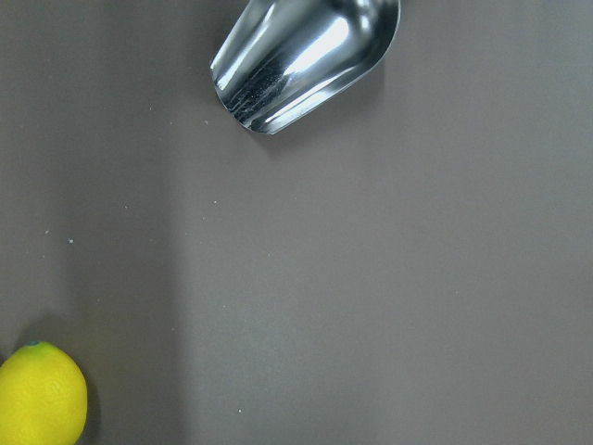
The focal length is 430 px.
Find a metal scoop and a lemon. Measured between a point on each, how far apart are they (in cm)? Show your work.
Metal scoop: at (291, 53), depth ≈ 32.0 cm
Lemon: at (42, 380), depth ≈ 30.7 cm
Difference across the image ≈ 30.0 cm
Depth difference = 32.0 - 30.7 = 1.3 cm
Distance = √(difference across the image² + depth difference²) = √(30.0² + 1.3²) = 30.0 cm
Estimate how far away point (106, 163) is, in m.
0.341
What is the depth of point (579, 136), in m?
0.371
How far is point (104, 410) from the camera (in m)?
0.365
